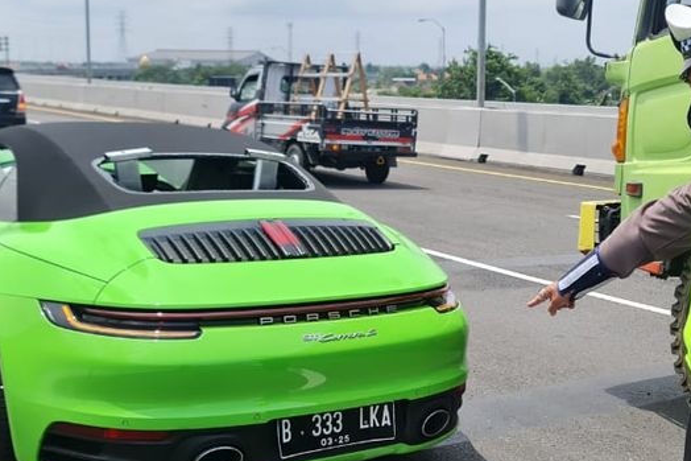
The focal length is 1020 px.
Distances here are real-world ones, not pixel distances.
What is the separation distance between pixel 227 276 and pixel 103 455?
0.73 metres

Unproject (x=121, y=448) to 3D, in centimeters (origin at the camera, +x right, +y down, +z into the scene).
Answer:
(-74, 72, 340)

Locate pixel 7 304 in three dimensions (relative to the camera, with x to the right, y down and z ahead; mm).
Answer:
(-1237, 270, 3758)

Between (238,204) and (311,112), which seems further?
(311,112)

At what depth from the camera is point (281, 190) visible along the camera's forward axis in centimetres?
468

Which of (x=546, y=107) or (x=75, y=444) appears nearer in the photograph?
(x=75, y=444)

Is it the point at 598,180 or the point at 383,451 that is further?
the point at 598,180

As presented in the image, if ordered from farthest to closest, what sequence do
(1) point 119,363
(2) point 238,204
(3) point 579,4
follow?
1. (3) point 579,4
2. (2) point 238,204
3. (1) point 119,363

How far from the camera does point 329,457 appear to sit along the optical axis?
3598 millimetres

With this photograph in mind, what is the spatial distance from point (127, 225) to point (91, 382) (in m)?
0.73

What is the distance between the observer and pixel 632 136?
5523 millimetres

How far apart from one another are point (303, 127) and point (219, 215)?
13.1 metres

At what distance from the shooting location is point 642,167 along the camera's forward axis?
17.8ft

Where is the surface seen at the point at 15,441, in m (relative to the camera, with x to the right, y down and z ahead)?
(-1.17, 0.75, 3.63)

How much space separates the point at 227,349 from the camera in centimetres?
341

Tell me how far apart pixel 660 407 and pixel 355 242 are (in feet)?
6.88

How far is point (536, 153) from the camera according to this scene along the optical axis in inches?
798

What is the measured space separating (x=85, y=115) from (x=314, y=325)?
120 feet

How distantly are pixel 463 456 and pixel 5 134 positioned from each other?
264 centimetres

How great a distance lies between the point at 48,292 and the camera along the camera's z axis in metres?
3.62

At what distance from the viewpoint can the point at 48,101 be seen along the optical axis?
4726 centimetres

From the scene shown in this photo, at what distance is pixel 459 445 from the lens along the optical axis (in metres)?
4.59

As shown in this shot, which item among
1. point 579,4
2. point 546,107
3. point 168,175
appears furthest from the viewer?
point 546,107
